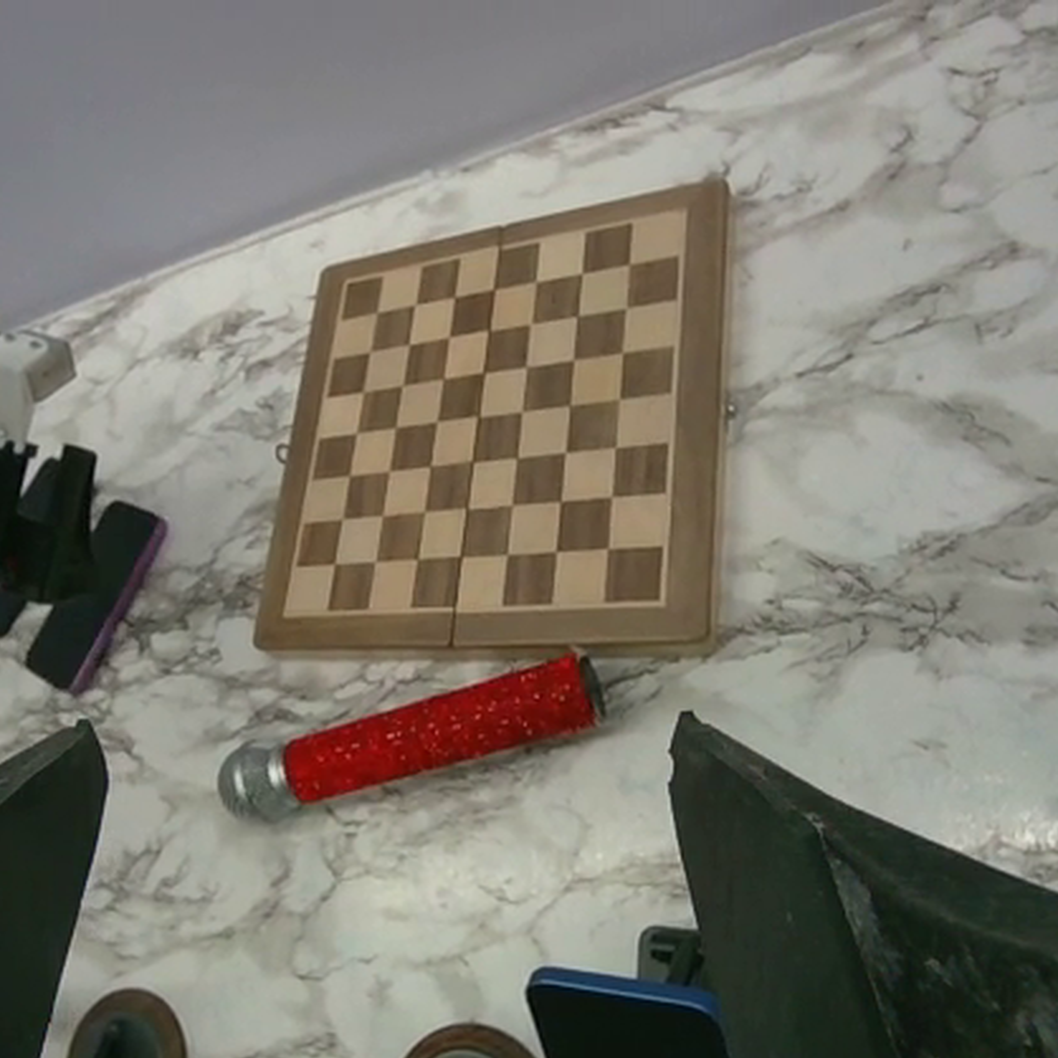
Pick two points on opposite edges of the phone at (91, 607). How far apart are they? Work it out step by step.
Physical span: about 14.5 cm
Edge pixels: (51, 681), (144, 510)
Apparent span = sqrt((144 - 51)^2 + (681 - 510)^2) = 195 px
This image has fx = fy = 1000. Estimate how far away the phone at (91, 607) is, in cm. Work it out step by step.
Depth = focal length * physical span / apparent span = 1000 * 14.5 / 195 = 74.4 cm
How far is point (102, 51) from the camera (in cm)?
66.2
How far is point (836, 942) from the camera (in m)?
0.088
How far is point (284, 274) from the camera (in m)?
0.773
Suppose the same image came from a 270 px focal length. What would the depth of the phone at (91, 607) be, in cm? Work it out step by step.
Depth = focal length * physical span / apparent span = 270 * 14.5 / 195 = 20.1 cm
